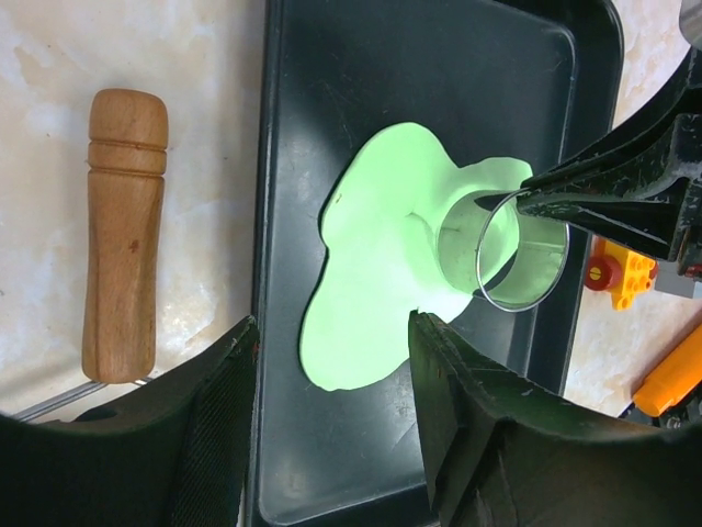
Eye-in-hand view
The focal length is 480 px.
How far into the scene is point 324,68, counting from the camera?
~0.235 metres
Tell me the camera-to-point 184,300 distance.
~0.225 metres
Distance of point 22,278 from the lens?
~0.189 metres
